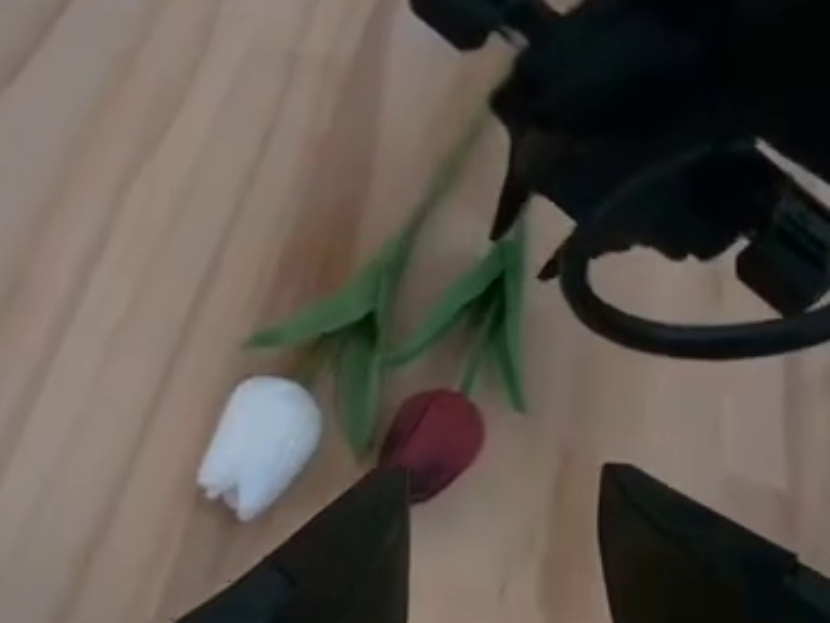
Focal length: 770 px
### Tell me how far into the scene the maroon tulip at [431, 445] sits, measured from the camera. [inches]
Its depth is about 10.7 in.

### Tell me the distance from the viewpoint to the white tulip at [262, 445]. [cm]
The white tulip at [262, 445] sits about 25.7 cm away.

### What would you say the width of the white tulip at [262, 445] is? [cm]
It measures about 3.1 cm.

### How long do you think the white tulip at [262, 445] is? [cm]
Somewhere around 4.7 cm.

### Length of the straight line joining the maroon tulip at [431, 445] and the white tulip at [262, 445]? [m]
About 0.058 m.

